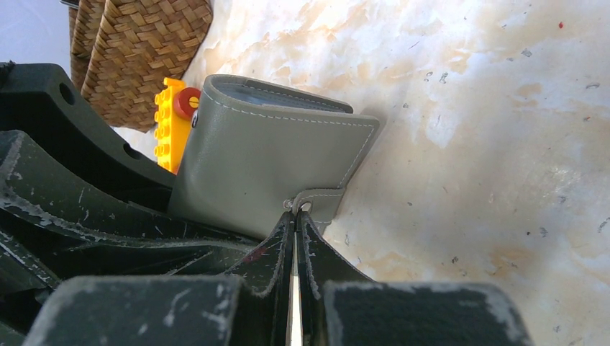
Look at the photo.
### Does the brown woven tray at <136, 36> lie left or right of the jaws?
left

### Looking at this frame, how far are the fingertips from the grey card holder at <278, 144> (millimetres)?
41

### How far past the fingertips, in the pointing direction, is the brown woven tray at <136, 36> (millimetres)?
180

